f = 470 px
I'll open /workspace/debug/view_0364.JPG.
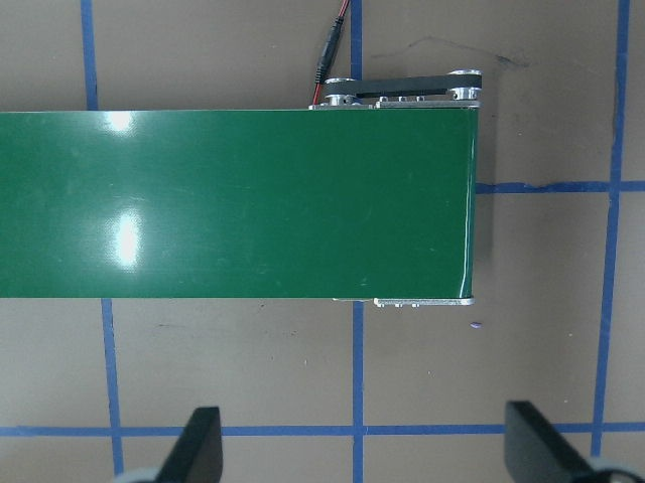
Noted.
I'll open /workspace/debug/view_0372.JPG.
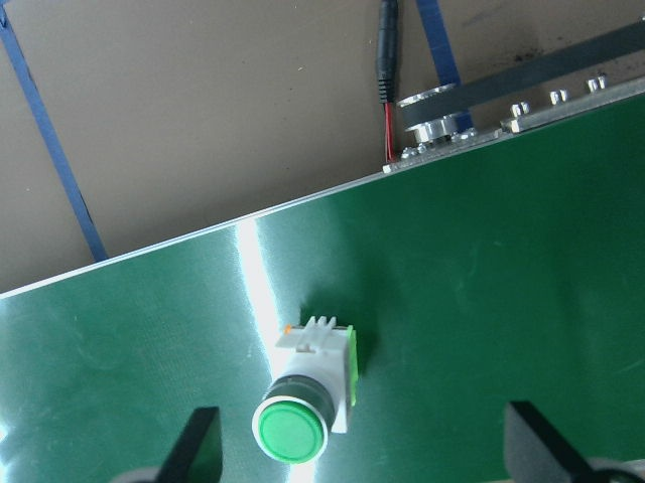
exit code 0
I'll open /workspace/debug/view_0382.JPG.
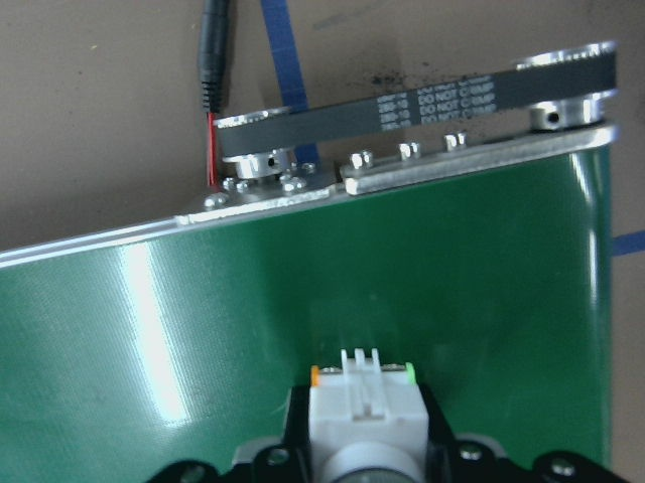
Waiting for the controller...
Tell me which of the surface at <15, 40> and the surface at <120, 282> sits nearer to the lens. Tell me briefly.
The closer one is the surface at <120, 282>.

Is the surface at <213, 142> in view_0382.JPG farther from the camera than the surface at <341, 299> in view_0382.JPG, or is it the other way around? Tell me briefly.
The surface at <213, 142> in view_0382.JPG is farther.

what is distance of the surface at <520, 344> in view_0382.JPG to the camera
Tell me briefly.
The depth is 165 mm.

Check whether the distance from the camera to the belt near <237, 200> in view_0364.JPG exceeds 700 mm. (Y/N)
N

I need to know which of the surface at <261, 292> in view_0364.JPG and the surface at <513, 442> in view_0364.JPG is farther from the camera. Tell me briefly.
The surface at <261, 292> in view_0364.JPG, I'd say.

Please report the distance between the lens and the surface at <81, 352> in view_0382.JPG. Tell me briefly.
Depth: 166 mm.

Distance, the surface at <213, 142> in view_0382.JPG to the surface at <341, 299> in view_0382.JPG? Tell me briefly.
I get 105 mm.

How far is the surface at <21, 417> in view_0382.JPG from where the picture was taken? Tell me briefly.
Maybe 174 mm.

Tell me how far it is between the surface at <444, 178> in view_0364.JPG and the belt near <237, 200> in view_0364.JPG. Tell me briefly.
~166 mm

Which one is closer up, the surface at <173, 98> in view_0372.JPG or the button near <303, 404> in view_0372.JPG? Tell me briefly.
The button near <303, 404> in view_0372.JPG is the nearer one.

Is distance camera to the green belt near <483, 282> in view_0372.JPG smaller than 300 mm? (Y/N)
Y

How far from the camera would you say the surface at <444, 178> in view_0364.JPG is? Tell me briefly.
About 367 mm.

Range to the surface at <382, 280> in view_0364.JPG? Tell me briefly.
Roughly 377 mm.

